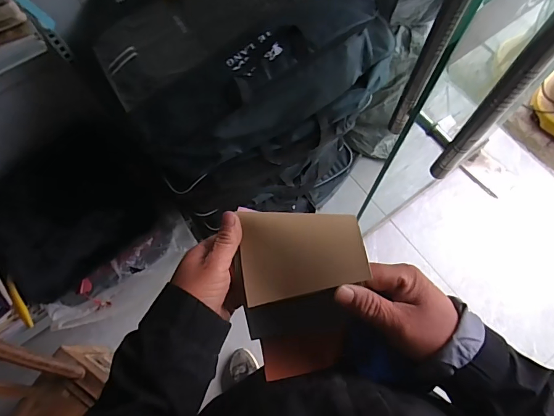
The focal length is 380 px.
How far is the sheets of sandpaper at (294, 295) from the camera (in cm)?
37.9
